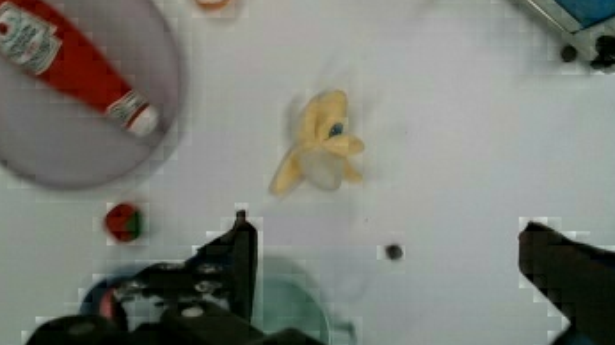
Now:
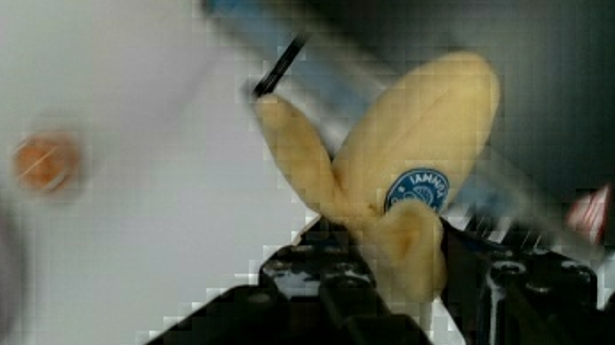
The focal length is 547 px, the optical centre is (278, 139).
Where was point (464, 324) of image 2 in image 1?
on the gripper
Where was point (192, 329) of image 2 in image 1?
on the gripper
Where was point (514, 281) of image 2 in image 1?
on the gripper
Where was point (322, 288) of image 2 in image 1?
on the gripper
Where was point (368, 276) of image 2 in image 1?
on the gripper
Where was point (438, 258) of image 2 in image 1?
on the gripper
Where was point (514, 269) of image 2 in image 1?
on the gripper
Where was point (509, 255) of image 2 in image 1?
on the gripper
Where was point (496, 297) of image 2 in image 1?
on the gripper
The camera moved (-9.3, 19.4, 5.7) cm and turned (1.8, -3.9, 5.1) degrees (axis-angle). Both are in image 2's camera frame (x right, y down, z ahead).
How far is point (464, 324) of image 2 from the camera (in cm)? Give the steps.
In image 1: it moves with the camera, so can't triangulate
Depth by eye: about 14.0 cm
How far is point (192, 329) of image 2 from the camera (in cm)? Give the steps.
In image 1: it moves with the camera, so can't triangulate
Depth by eye: about 9.5 cm
